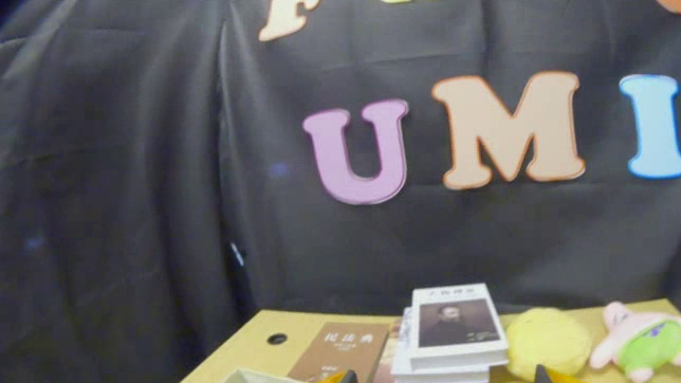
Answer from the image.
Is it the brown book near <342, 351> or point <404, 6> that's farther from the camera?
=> point <404, 6>
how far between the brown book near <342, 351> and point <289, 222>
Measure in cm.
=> about 54 cm
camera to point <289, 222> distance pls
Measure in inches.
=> about 44 in
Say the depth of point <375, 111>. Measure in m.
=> about 0.95 m
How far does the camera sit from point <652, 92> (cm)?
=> about 59 cm
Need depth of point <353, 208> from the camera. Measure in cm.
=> about 101 cm
